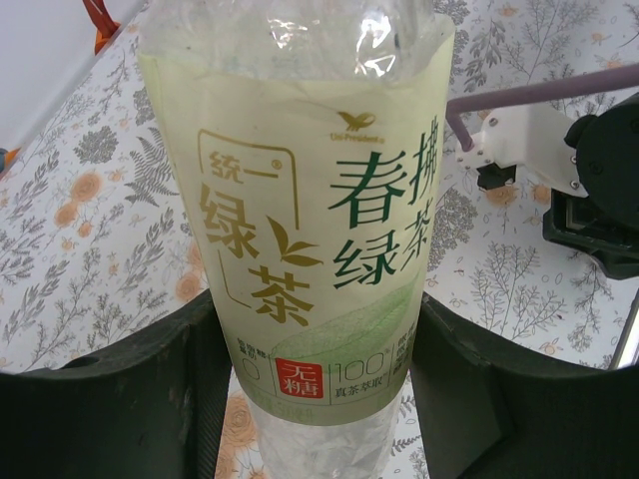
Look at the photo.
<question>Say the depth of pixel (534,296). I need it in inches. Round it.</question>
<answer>About 14 in</answer>
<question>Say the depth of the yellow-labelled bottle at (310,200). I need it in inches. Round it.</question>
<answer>About 3 in</answer>
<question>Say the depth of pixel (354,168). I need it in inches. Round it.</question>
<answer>About 3 in</answer>
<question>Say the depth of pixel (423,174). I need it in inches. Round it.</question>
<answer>About 3 in</answer>
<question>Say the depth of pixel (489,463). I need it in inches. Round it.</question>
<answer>About 3 in</answer>
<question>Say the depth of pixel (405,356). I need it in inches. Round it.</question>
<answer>About 4 in</answer>
